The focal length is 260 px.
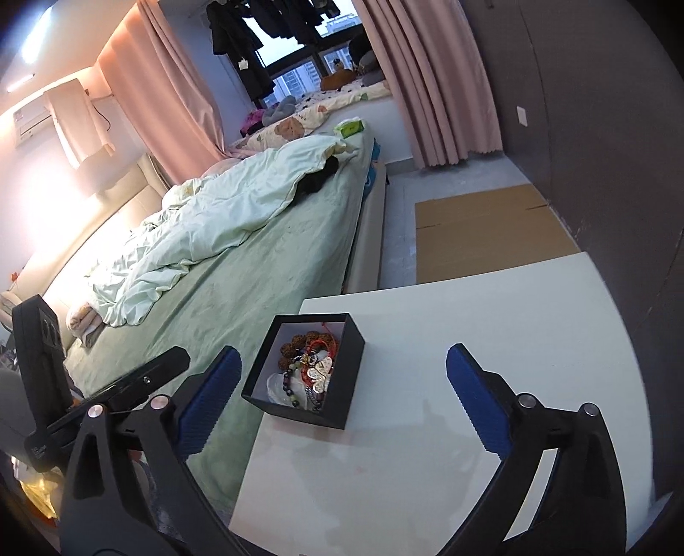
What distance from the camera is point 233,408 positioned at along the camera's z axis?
0.314 meters

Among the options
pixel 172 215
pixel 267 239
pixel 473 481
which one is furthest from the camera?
pixel 172 215

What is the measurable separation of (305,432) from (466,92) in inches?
65.88

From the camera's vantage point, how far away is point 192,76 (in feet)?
4.156

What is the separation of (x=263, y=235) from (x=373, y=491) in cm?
64.7

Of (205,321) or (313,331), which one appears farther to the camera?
(205,321)

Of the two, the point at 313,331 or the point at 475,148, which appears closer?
the point at 313,331

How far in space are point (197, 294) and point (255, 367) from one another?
1.447 feet

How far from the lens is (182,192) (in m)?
1.307

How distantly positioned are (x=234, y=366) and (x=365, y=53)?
2.056 meters

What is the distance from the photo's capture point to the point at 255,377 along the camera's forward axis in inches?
10.81

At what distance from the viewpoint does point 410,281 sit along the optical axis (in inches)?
38.70

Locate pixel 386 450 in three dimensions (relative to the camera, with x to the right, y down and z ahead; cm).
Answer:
(4.2, 17.0, 21.2)

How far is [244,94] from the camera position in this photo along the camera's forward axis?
2172 mm

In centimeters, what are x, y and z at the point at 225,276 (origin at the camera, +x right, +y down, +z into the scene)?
(-29.5, 0.4, 61.9)

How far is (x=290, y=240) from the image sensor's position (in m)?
0.609

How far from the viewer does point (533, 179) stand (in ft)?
3.367

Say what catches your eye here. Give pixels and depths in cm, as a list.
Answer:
- white tabletop (492, 342): 24.6 cm
- black jewelry box (305, 372): 27.9 cm
